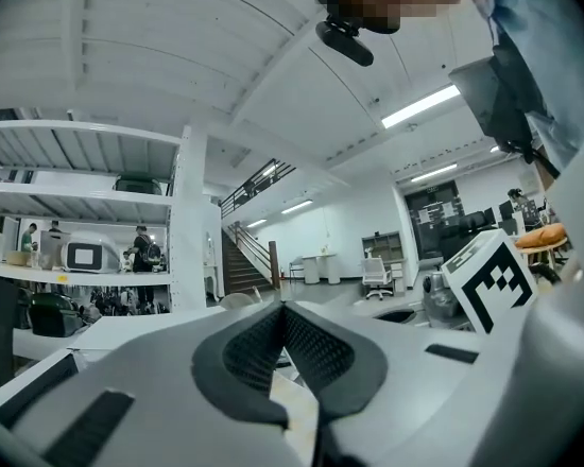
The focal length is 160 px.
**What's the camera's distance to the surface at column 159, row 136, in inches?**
27.6 in.

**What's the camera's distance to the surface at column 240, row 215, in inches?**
208.9 in.

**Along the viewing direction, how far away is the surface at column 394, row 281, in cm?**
293.9 cm.

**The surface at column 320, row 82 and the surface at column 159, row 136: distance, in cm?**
171.5 cm.

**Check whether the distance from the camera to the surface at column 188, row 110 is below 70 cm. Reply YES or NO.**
NO.

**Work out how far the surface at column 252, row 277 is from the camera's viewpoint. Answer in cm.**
393.9 cm.

